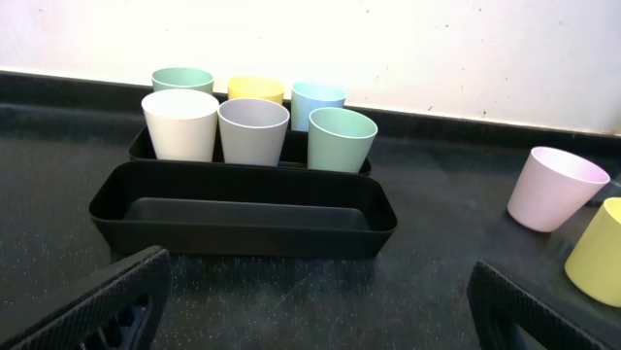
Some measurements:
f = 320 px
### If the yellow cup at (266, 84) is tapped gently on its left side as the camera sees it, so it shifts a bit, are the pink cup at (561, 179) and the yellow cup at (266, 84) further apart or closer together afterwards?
Closer together.

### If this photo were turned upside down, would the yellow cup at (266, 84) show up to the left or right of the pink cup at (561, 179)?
Right.

